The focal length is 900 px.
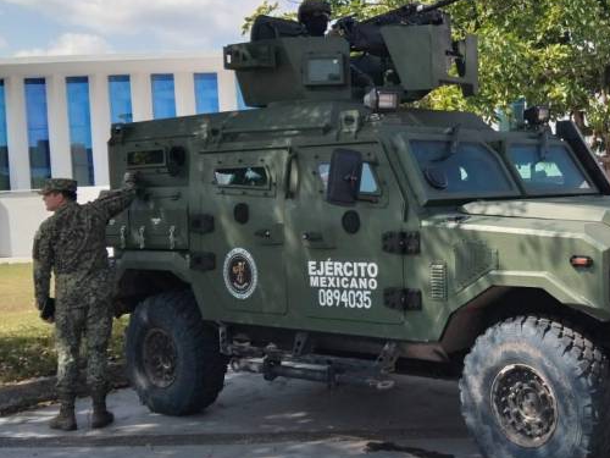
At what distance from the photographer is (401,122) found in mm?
5677

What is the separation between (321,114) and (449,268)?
4.85 ft

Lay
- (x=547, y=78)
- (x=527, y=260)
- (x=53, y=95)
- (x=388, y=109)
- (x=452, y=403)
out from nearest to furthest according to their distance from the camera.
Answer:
(x=527, y=260) → (x=388, y=109) → (x=452, y=403) → (x=547, y=78) → (x=53, y=95)

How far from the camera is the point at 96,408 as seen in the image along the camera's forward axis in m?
6.38

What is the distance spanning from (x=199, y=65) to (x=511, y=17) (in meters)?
32.4

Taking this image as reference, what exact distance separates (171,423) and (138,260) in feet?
4.00

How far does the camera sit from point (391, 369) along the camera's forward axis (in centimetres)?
536

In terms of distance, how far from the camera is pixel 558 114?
13.1m

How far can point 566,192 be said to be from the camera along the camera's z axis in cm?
589

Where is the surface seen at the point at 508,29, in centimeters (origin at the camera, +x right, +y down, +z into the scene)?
(250, -245, 1100)

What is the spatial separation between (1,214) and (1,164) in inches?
289

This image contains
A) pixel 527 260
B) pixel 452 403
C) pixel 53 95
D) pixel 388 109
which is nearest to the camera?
pixel 527 260

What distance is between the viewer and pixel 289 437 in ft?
19.4

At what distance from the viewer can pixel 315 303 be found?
18.4 feet

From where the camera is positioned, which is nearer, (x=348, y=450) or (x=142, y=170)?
(x=348, y=450)

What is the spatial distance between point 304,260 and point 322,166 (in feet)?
1.98

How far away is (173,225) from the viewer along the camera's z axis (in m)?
6.48

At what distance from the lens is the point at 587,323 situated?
4825 mm

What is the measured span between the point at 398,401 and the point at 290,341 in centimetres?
124

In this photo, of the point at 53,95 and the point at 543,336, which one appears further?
the point at 53,95

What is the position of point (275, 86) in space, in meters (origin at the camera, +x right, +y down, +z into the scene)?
(-0.22, -1.05, 6.61)

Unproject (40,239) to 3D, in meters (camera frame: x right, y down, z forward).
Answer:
(-1.81, 0.08, 6.23)

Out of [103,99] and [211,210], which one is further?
[103,99]
